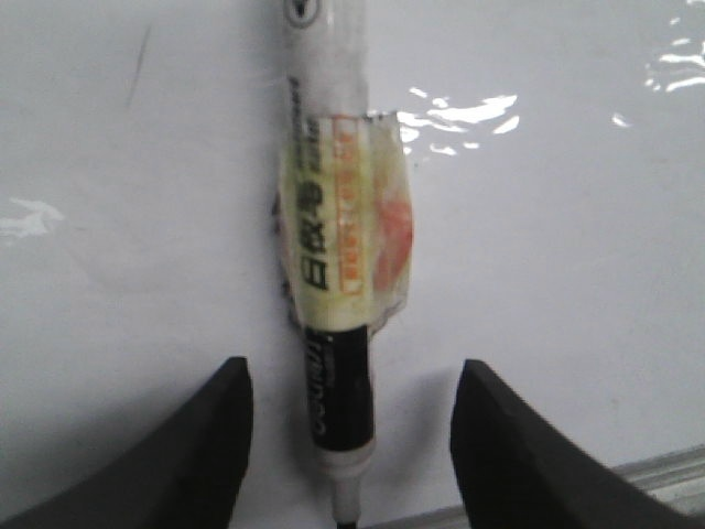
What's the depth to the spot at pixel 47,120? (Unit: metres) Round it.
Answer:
0.11 metres
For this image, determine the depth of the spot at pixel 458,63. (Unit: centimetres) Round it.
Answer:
12 centimetres
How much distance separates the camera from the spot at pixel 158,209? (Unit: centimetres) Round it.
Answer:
12 centimetres
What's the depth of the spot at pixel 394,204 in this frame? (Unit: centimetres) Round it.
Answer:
11 centimetres
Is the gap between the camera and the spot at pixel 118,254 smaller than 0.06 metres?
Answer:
no
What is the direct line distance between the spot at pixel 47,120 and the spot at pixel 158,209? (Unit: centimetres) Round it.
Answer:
3 centimetres
